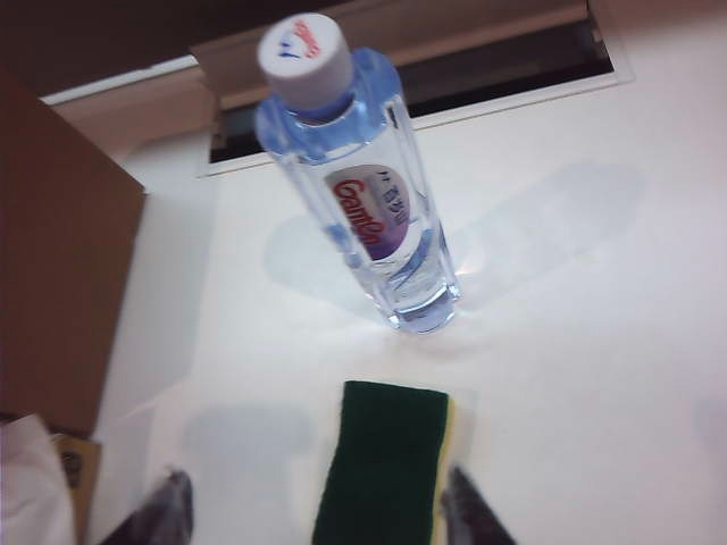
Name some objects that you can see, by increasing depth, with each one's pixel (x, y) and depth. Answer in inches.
1. clear plastic water bottle: [336, 120], 7.7 in
2. green sponge: [381, 488], 12.3 in
3. white plastic bag: [35, 505], 13.1 in
4. brown cardboard box: [80, 458], 15.0 in
5. brown cardboard box: [69, 215], 16.2 in

